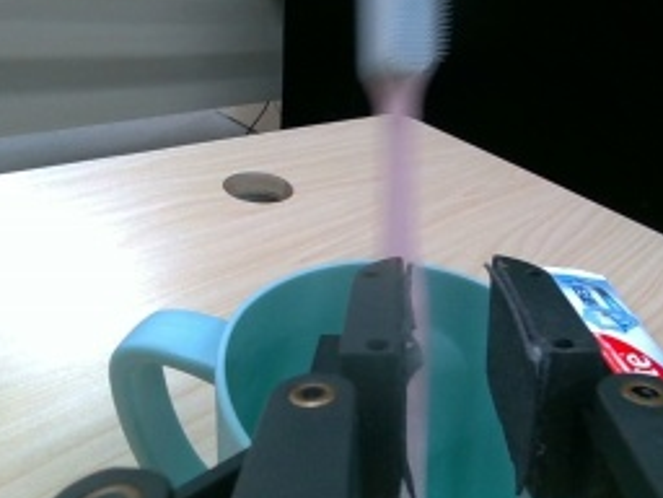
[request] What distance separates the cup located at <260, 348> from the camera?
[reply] 5.3 inches
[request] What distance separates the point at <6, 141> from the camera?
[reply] 53.4 inches
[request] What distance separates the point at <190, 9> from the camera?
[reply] 58.5 inches
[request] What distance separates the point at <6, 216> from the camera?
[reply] 13.2 inches
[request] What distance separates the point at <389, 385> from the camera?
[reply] 2.9 inches
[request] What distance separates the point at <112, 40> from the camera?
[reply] 55.2 inches
